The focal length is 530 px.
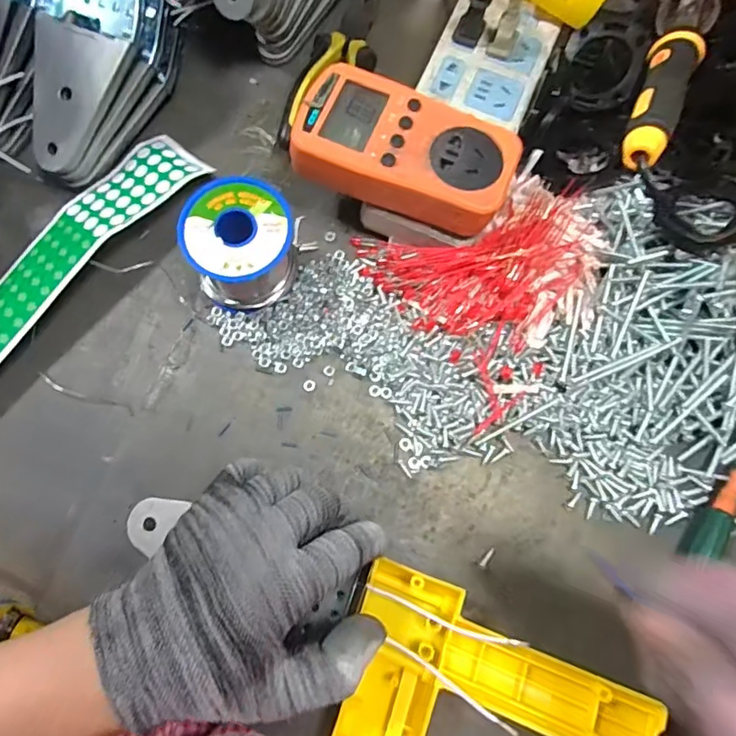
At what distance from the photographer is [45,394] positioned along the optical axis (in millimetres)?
327

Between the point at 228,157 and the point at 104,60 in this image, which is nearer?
the point at 104,60

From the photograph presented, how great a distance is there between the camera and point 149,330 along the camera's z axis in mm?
338

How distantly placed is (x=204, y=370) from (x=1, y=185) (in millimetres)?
222

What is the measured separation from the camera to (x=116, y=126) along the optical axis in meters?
0.346

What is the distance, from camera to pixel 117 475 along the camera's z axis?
0.320 meters

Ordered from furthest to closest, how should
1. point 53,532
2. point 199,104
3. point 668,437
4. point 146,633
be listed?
point 199,104 > point 668,437 > point 53,532 > point 146,633

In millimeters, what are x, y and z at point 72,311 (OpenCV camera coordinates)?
(-204, -39, 341)

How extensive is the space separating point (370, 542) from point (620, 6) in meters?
0.435

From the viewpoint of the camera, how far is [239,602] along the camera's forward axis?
8.95 inches

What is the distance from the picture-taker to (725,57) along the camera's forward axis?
0.378m

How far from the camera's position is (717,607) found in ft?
0.585

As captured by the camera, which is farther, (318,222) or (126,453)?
(318,222)

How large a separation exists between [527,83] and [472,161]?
11.0 centimetres

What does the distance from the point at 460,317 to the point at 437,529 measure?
0.130 m

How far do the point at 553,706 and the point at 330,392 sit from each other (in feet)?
0.648

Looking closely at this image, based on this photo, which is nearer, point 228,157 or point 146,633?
point 146,633

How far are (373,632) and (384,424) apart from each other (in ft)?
0.396

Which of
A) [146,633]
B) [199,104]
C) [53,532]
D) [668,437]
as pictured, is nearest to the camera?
[146,633]

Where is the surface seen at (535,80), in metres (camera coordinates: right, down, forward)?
(0.114, -0.200, 0.368)

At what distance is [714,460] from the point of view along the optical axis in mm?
345

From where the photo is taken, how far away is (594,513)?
336 mm

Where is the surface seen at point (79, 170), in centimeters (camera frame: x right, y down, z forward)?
(-20.5, -14.0, 34.4)
